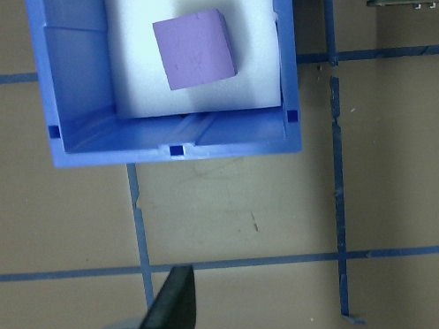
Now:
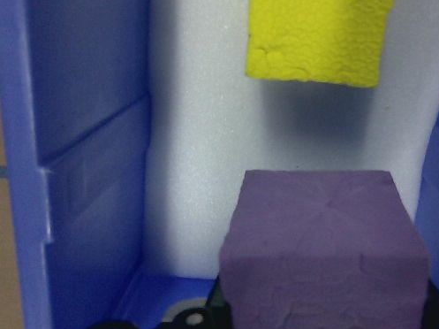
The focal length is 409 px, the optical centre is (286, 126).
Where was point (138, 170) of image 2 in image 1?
[101, 40]
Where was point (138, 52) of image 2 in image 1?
out of view
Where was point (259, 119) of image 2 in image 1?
[169, 2]
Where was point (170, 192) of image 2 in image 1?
[125, 58]
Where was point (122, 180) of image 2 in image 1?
[90, 36]
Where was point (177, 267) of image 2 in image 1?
[137, 110]
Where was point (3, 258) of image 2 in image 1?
[32, 139]
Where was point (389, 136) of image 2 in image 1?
[247, 0]
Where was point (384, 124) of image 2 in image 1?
out of view
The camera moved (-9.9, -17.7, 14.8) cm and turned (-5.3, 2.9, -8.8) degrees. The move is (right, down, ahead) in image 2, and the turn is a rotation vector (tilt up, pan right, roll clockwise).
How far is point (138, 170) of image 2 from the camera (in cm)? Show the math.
Same point in image 1: (101, 40)
Lens distortion: small
Corrected for the turn = (101, 40) rotated by (5.3, -2.9, 8.8) degrees = (89, -34)
Parallax in y = -34 - 170 = -204 px
Pixels from centre = -34 - 126 = -160 px
Depth = (focal length * move down - pixels from centre * move ahead) / parallax = (409 * (-17.7) - (-160) * 14.8) / (-204) = (-7239.3 - (-2368)) / (-204) = -4871.3 / (-204) = 23.9 cm
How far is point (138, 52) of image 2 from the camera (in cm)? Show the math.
Same point in image 1: out of view, so can't triangulate
Depth by eye: about 21.7 cm
